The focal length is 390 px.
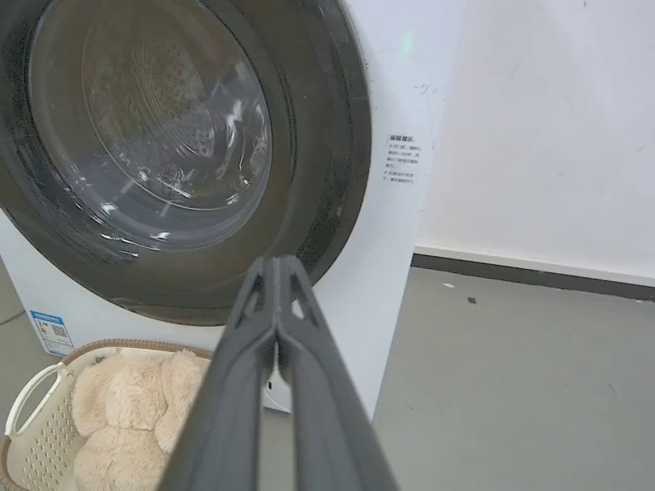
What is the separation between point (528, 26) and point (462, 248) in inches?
18.45

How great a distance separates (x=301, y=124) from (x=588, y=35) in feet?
2.110

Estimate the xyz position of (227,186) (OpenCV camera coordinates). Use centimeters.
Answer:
(-12.4, -7.3, 47.2)

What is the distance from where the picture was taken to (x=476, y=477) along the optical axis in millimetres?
617

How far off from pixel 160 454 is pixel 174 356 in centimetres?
12.4

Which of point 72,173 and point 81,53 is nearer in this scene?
point 81,53

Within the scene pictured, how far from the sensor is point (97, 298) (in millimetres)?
559

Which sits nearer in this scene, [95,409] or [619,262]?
[95,409]

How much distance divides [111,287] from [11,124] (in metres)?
0.233

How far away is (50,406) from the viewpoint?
48.6 centimetres

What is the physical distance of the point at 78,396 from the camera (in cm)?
51.1

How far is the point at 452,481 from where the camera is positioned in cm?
60.7

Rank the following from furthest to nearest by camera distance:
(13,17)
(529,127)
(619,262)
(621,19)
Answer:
(619,262)
(529,127)
(621,19)
(13,17)

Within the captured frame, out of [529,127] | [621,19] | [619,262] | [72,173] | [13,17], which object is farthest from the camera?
[619,262]

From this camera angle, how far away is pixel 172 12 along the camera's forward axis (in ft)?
1.174

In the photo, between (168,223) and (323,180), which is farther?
(168,223)

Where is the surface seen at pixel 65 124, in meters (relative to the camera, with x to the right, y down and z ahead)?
(-0.327, -0.152, 0.446)

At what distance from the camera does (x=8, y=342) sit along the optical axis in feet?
2.380

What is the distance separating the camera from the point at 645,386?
80.0 centimetres

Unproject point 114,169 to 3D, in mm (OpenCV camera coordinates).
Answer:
(-284, -102, 487)

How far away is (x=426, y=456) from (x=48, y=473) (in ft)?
1.798

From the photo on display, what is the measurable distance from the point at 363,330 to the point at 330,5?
1.180ft

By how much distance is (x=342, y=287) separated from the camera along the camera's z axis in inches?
18.78
